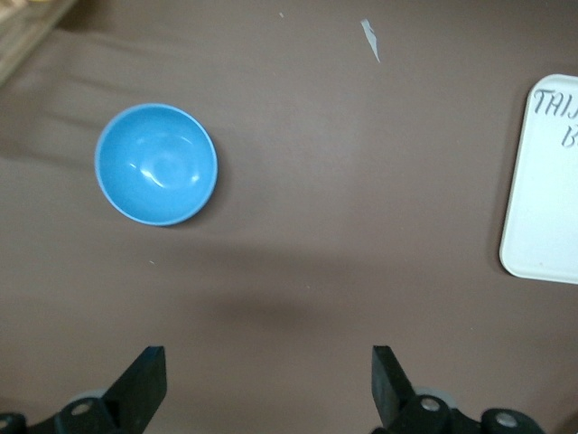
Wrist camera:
| required lateral move for the blue bowl seen at (155, 157) | left |
| fingers to the blue bowl seen at (155, 157) forward along the gripper's pointing direction | 27.3 cm |
